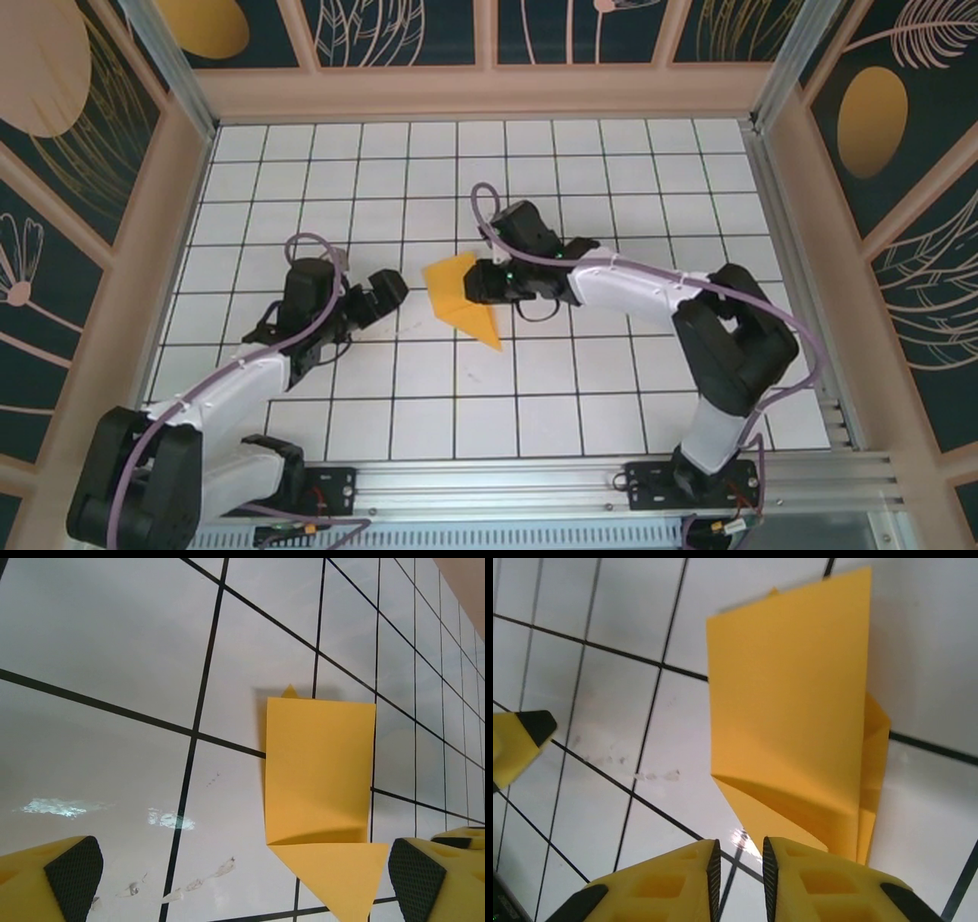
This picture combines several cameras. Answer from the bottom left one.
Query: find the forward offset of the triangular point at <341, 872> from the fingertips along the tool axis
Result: about 9.0 cm
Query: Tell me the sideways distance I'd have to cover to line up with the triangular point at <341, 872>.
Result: right by 7.4 cm
